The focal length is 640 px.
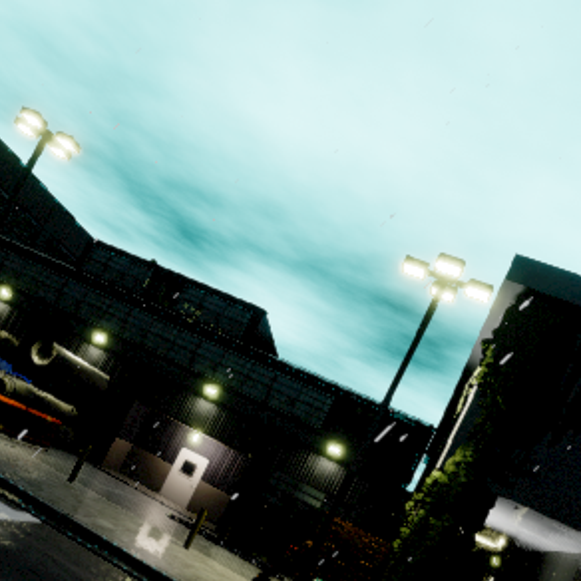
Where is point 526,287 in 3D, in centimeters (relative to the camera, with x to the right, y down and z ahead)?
(581, 9, 1697)

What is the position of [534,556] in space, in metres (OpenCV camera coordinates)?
(8.80, 9.75, 22.89)

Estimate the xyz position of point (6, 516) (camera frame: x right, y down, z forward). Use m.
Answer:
(-5.42, 4.30, 11.11)

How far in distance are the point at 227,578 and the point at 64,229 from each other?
42.6 meters

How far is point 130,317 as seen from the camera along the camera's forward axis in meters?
29.7

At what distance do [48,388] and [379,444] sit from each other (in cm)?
1542

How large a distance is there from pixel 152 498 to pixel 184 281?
11.9 meters

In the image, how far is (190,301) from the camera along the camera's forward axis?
32921mm

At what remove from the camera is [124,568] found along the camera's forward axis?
1154 centimetres

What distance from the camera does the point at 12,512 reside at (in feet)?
38.2

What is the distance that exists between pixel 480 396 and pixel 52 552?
11117 mm

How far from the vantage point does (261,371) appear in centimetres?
2780

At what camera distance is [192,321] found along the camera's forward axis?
2967 centimetres

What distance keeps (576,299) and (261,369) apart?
14247 millimetres

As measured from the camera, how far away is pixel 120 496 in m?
21.2

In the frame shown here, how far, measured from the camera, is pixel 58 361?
23.8m

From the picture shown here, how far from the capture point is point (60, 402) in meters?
26.6
